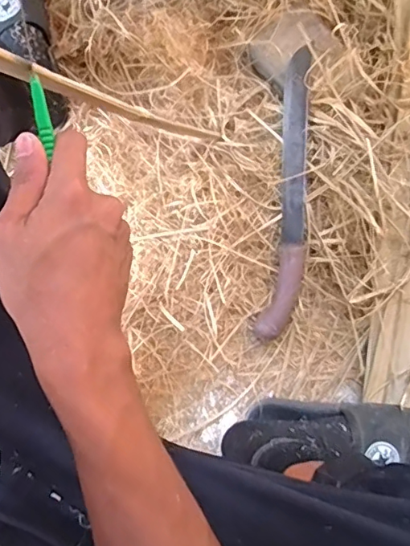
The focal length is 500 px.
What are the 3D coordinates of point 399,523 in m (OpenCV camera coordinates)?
(0.122, 0.158, 0.330)

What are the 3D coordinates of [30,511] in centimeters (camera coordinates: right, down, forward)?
(-11.7, 16.0, 34.2)

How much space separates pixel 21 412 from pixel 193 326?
38.2 cm

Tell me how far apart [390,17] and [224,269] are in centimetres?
42.7

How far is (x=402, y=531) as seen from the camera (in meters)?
0.325

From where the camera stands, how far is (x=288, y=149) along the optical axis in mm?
700

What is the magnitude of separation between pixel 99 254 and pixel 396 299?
49.8 centimetres

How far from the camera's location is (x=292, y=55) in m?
0.713

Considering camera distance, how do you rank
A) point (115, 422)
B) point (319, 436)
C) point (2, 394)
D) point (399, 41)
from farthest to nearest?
point (399, 41), point (319, 436), point (2, 394), point (115, 422)

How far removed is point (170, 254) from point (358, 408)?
0.314 m

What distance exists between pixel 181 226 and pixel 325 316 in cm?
24.0

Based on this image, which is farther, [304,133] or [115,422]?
[304,133]

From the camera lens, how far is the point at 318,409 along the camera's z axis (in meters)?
0.667

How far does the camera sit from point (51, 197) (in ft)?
0.884

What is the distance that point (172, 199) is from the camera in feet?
2.316

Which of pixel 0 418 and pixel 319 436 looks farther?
pixel 319 436

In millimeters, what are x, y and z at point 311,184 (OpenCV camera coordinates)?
(148, -124, 694)

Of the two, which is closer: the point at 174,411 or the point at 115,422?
the point at 115,422

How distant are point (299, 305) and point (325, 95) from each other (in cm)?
29.6

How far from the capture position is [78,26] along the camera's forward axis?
2.415 ft

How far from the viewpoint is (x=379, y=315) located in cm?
68.2

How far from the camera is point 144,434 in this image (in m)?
0.282

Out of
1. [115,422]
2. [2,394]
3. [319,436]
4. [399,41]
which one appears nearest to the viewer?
[115,422]
